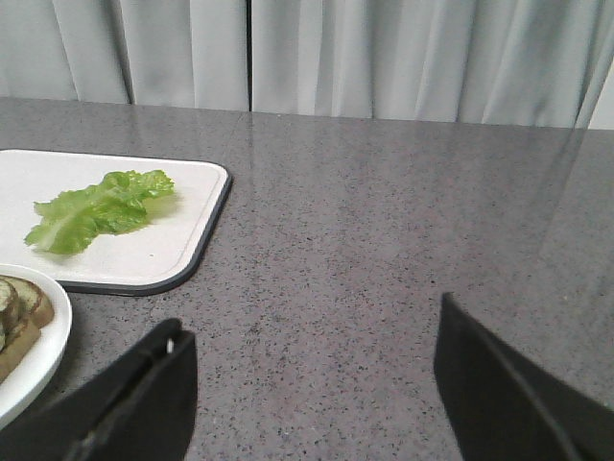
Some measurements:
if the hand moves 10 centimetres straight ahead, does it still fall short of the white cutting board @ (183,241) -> Yes
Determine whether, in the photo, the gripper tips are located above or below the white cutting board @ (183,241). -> Below
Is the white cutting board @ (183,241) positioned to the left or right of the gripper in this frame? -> Left
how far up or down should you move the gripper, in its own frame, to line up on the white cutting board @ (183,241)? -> Down 10.7 centimetres
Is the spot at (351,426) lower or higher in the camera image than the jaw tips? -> Lower
